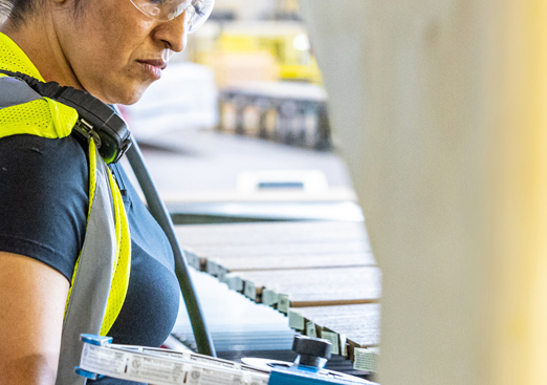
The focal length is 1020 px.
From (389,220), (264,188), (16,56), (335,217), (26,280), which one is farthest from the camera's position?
(264,188)

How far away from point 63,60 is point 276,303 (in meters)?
0.52

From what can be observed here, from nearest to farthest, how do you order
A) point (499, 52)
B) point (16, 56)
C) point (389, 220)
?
point (499, 52) < point (389, 220) < point (16, 56)

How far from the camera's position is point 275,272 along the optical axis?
5.91ft

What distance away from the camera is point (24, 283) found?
0.97 meters

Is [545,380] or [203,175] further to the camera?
[203,175]

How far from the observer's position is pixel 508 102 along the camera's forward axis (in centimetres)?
40

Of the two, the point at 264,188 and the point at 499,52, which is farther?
the point at 264,188

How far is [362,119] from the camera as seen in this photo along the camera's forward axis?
0.56m

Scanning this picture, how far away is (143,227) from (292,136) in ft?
35.5

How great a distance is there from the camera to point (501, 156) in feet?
1.33

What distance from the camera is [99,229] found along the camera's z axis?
1.08 metres

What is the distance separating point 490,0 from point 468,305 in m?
0.12

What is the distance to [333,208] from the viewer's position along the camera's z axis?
298cm

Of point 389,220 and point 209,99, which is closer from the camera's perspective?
point 389,220

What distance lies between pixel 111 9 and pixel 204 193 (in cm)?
223

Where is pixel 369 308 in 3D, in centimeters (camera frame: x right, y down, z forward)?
(15, 18, 158)

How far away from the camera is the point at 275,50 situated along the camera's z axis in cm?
1539

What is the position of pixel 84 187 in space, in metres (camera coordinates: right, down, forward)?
(-0.20, -0.01, 1.09)

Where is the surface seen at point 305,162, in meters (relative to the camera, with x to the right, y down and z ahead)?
(0.35, -0.33, 11.11)

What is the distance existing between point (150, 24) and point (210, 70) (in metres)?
11.0

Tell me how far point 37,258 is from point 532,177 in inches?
26.6

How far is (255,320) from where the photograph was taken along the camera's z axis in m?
2.21
